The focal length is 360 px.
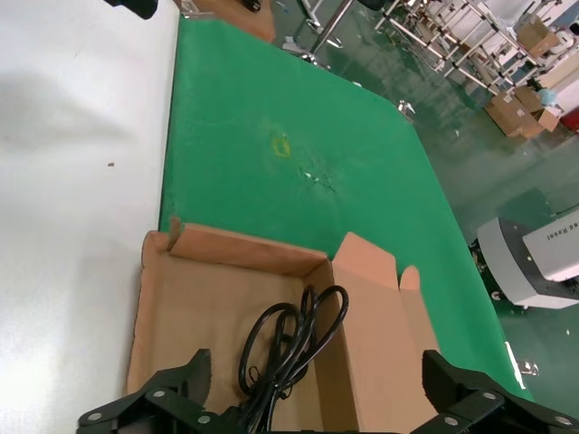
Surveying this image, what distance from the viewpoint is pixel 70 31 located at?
1.555ft

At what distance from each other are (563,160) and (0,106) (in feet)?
20.403

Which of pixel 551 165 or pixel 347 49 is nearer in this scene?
pixel 347 49

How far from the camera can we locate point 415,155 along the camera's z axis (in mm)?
815

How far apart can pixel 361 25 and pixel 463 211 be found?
2.352 m

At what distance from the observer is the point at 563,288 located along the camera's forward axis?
2080mm

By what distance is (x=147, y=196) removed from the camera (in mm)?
401

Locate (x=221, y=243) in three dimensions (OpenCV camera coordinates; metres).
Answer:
(-0.072, 0.025, 0.363)

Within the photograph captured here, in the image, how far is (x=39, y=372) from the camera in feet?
0.886

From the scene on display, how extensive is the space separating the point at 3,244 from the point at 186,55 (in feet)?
1.296

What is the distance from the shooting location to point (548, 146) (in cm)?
499.2

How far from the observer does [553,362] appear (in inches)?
85.74

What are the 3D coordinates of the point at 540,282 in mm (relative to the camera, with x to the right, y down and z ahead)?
(1403, 358, 1974)

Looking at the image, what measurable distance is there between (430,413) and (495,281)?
1966 mm

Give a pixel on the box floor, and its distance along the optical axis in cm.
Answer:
(194, 317), 34.8 cm

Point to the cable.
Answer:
[289, 339]

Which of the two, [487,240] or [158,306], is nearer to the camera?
[158,306]

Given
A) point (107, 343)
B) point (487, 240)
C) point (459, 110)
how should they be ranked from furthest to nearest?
point (459, 110), point (487, 240), point (107, 343)

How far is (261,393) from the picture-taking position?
31.2cm
